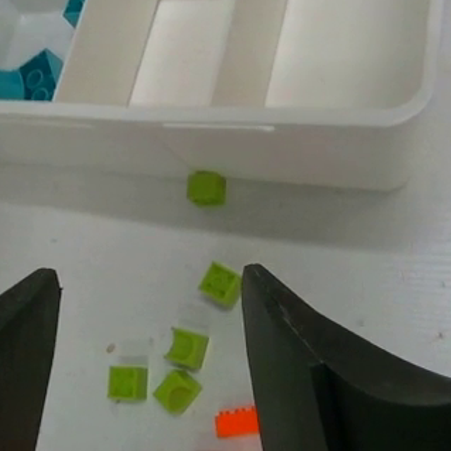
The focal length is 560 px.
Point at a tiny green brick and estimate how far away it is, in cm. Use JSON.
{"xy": [205, 187], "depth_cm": 28.9}
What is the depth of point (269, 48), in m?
0.29
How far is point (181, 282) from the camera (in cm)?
29.4
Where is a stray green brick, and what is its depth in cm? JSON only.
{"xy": [177, 392], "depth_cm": 26.6}
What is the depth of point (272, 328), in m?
0.11
